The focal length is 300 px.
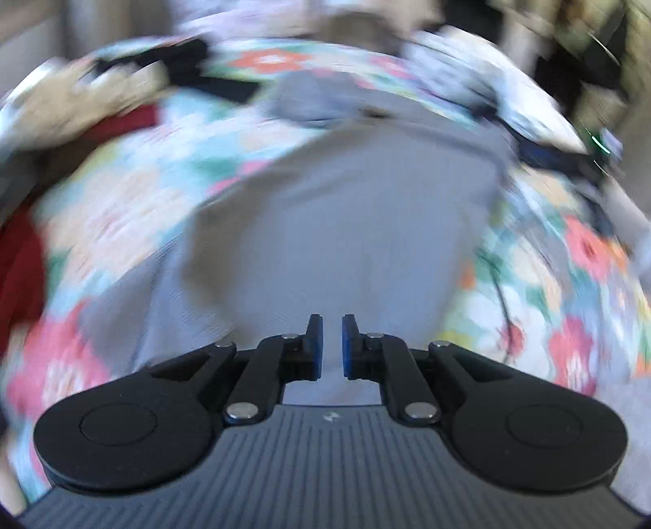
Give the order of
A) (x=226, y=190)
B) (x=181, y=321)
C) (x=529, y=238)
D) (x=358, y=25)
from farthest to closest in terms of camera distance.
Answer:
(x=358, y=25), (x=529, y=238), (x=226, y=190), (x=181, y=321)

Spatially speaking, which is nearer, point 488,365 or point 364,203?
point 488,365

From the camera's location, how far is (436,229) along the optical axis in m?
0.319

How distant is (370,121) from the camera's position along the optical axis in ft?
1.398

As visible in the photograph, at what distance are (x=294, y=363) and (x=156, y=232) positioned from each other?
222 mm

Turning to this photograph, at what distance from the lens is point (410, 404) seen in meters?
0.062

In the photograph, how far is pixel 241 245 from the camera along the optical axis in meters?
0.253

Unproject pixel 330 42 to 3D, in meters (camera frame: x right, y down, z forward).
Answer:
(0.004, -0.563, 0.674)

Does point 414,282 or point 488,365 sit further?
point 414,282

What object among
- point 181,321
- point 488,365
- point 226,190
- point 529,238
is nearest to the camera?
point 488,365

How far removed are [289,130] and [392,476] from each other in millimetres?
402

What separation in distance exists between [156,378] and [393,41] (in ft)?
3.835

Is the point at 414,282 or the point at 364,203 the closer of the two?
the point at 414,282

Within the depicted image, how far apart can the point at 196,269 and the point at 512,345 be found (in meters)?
0.297

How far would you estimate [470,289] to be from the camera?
0.280m

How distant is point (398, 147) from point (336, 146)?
9.5 cm

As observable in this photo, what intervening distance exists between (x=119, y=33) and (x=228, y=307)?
4.204ft

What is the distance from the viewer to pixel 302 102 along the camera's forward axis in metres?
0.414

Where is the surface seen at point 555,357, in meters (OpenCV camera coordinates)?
(0.248, 0.113, 0.251)

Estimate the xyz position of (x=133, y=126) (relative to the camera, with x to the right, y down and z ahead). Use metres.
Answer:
(-0.269, -0.174, 0.329)

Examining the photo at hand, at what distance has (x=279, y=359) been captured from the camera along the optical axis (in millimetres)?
86

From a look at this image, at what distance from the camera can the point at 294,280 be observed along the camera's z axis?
0.245 m

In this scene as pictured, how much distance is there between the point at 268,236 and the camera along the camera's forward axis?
265 millimetres
